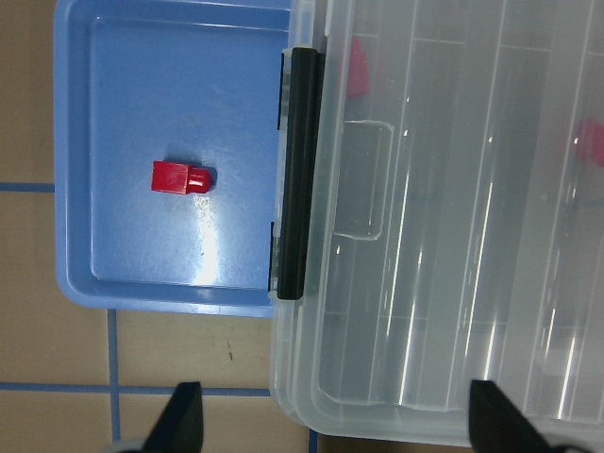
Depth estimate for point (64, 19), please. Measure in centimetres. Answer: Approx. 43.6 cm.
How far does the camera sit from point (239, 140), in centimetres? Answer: Approx. 47.7 cm.
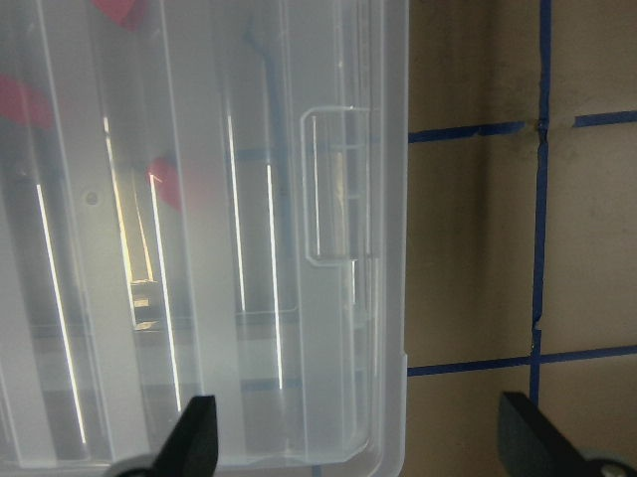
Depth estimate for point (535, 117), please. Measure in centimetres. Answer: Approx. 41.8 cm.
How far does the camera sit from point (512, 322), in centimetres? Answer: Approx. 47.0 cm.
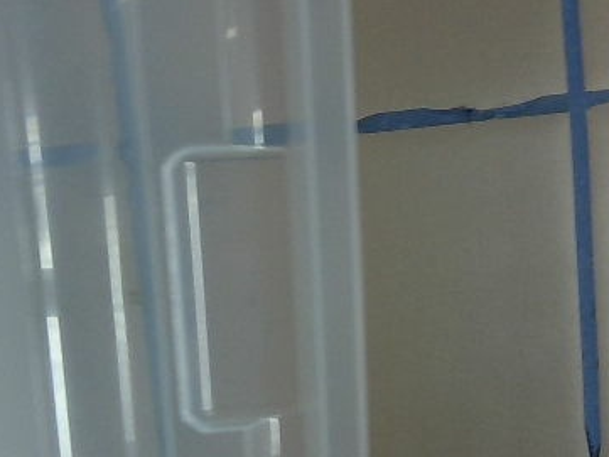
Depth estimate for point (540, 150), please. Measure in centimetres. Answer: Approx. 43.4 cm.
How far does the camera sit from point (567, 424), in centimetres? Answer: Approx. 45.8 cm.
